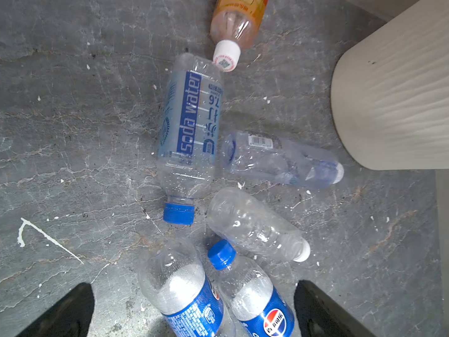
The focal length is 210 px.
Using the gripper's own axes, the move from the fingertips to the orange-labelled bottle at (237, 14) is 2.0 inches right, 5.3 inches up and 8.8 inches forward.
Pointing the TCP at the cream-white ribbed bin at (412, 94) means moving it in the image up.
Looking down the gripper's axis, the fingertips are behind the white cap at (227, 52) by 8.4 inches.
Measured against the claw, the cream-white ribbed bin at (412, 94) lies right.
Before approaching the white cap at (227, 52), the arm must first move 1.6 inches right and 3.9 inches up.
The cream-white ribbed bin at (412, 94) lies at roughly 10.2 inches from the camera.
